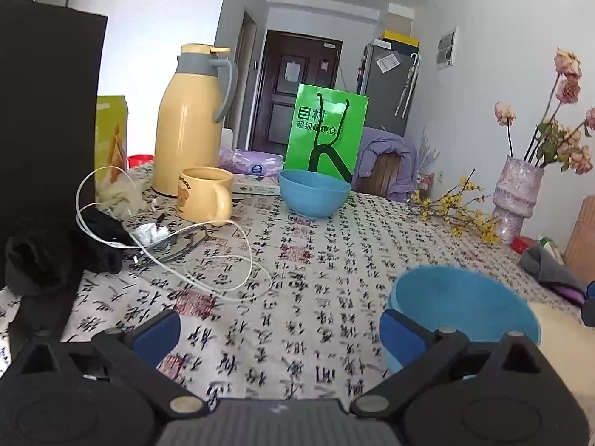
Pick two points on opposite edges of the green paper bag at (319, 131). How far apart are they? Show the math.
True size: about 17.1 cm
Edges: (291, 126), (360, 140)
Size in the image = sqrt((360 - 291)^2 + (140 - 126)^2) = 70 px
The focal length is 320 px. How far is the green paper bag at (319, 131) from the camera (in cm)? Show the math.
Depth = focal length * true size / size in the image = 320 * 17.1 / 70 = 78.2 cm
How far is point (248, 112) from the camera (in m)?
4.67
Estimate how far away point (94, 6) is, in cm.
234.1
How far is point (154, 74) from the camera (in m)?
2.66
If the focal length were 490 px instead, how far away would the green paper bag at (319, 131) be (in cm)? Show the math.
Depth = focal length * true size / size in the image = 490 * 17.1 / 70 = 119.7 cm
